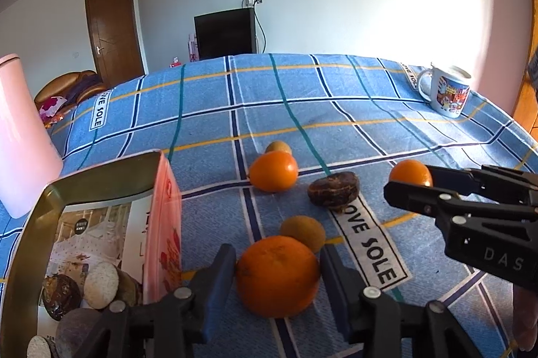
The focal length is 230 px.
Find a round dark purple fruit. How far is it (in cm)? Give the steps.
Location: (334, 191)
Edge pixels: (310, 200), (359, 184)
Apparent size = √((359 − 310)² + (200 − 184)²) = 52 px
Actual size ≈ 3.9 cm
Distance from the camera = focal length × actual size ÷ apparent size = 230 × 3.9 ÷ 52 = 17.2 cm
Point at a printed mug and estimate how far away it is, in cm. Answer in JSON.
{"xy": [448, 93], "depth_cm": 31.2}
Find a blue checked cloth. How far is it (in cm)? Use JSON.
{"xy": [212, 114], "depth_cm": 29.5}
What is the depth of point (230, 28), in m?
1.323
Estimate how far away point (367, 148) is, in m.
0.243
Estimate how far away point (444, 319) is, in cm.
5.4
